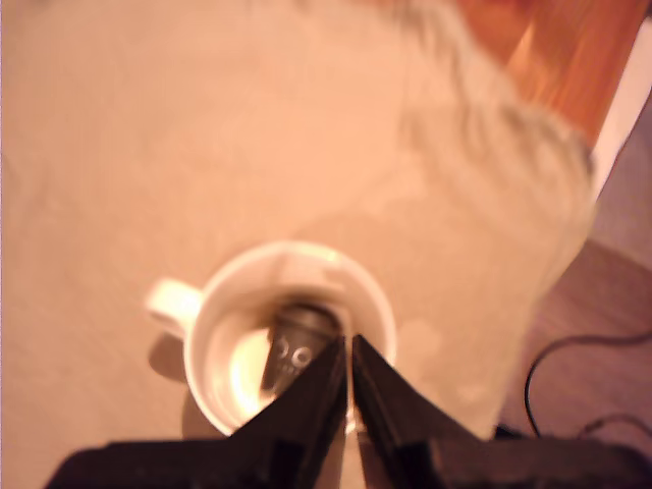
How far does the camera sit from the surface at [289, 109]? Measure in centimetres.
about 31.8 cm
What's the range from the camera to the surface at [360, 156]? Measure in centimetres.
about 30.8 cm
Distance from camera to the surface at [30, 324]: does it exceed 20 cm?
yes
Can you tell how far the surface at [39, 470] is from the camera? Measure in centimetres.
about 21.9 cm
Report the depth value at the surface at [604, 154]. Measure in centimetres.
about 34.0 cm
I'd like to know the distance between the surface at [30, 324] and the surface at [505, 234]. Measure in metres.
about 0.281 m
